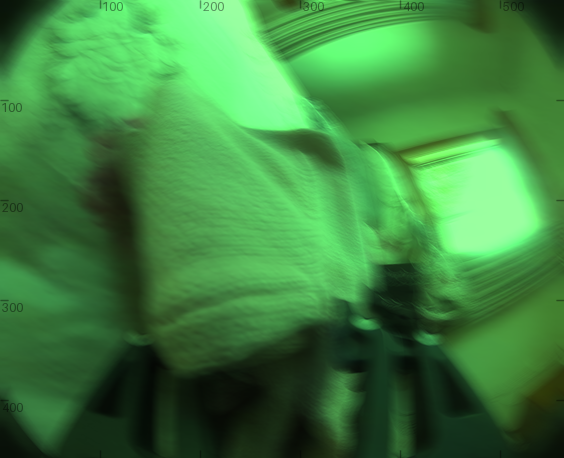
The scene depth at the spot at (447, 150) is 1.464 m.
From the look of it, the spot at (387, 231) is 1.040 m from the camera.
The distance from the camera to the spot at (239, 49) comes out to 0.310 m.
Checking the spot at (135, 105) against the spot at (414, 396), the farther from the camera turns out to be the spot at (135, 105).
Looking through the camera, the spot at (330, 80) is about 1.508 m away.
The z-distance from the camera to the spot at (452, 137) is 1.427 m.
